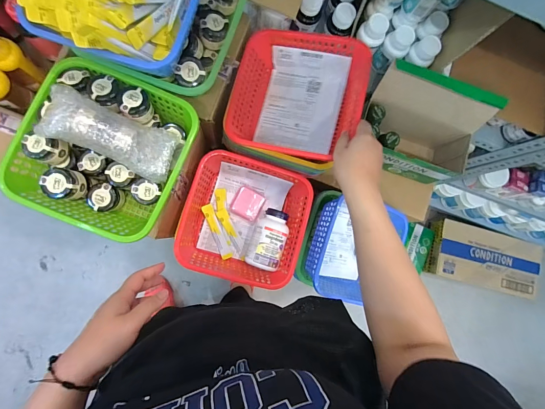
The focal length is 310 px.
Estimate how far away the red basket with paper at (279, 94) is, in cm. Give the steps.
Edges: (233, 84), (363, 107)
Physical size ≈ 24.3 cm
Size in pixels = √((363 - 233)² + (107 - 84)²) = 132 px
Depth = focal length · physical size / size in pixels = 310 · 24.3 / 132 = 57.1 cm
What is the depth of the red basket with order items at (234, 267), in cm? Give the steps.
Edges: (184, 204), (303, 237)
Physical size ≈ 24.1 cm
Size in pixels = √((303 - 184)² + (237 - 204)²) = 123 px
Depth = focal length · physical size / size in pixels = 310 · 24.1 / 123 = 60.7 cm
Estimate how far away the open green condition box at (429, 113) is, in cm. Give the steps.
Edges: (389, 66), (503, 108)
Physical size ≈ 25.7 cm
Size in pixels = √((503 - 389)² + (108 - 66)²) = 121 px
Depth = focal length · physical size / size in pixels = 310 · 25.7 / 121 = 65.8 cm
